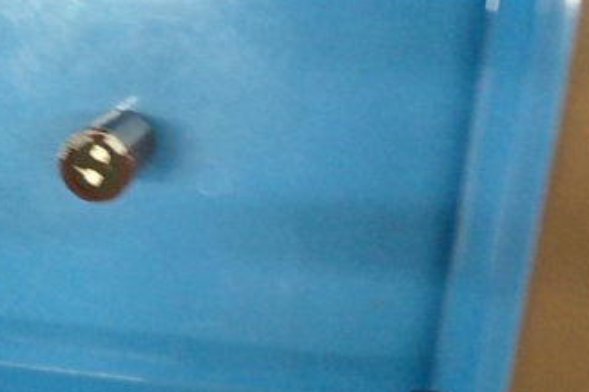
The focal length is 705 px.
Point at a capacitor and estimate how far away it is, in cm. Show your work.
Pixel: (107, 153)
Opposite edges: (82, 129), (134, 180)
Span in the image = √((134 − 82)² + (180 − 129)²) = 73 px
True span ≈ 2.9 cm
Distance from the camera = focal length × true span / span in the image = 705 × 2.9 / 73 = 28.0 cm
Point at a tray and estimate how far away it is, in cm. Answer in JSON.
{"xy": [385, 265], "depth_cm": 32.8}
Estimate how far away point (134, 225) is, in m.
0.33
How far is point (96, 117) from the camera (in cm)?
32.0
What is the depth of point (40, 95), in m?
0.32
